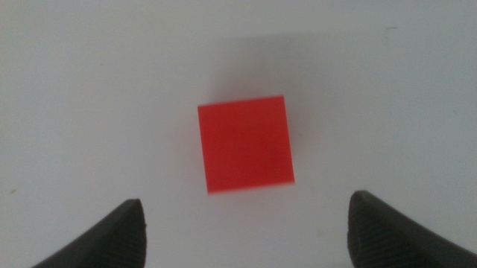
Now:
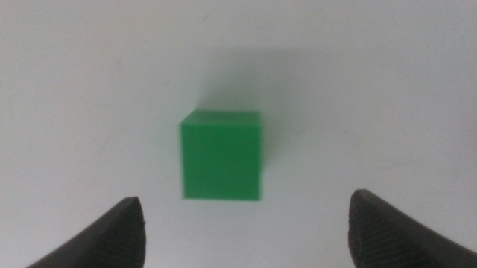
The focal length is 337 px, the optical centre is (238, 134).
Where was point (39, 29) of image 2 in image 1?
[164, 247]
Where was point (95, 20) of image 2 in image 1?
[223, 237]
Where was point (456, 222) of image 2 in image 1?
out of view
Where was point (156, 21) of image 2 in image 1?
[284, 236]
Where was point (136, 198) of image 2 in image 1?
on the gripper
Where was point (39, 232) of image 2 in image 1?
out of view
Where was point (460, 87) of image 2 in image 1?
out of view
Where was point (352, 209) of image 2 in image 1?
on the gripper
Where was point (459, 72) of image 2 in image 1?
out of view
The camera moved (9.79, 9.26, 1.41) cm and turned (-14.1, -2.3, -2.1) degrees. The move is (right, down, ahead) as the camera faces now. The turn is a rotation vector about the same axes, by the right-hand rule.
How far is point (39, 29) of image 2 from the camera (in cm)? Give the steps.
Same point in image 1: (164, 247)
Lens distortion: small
Without the rotation = (164, 247) rotated by (14.1, 2.3, 2.1) degrees = (179, 157)
Disparity in x = 179 - 39 = 140 px
Pixels from centre = 179 - 238 = -59 px
Depth = (focal length * move right - pixels from centre * move ahead) / disparity = (337 * 9.79 - (-59) * 1.41) / 140 = (3299.23 - (-83.19)) / 140 = 3382.42 / 140 = 24.2 cm
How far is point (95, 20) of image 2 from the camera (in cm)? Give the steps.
Same point in image 1: (223, 237)
Lens distortion: small
Without the rotation = (223, 237) rotated by (14.1, 2.3, 2.1) degrees = (235, 151)
Disparity in x = 235 - 95 = 140 px
Pixels from centre = 235 - 238 = -3 px
Depth = (focal length * move right - pixels from centre * move ahead) / disparity = (337 * 9.79 - (-3) * 1.41) / 140 = (3299.23 - (-4.23)) / 140 = 3303.46 / 140 = 23.6 cm
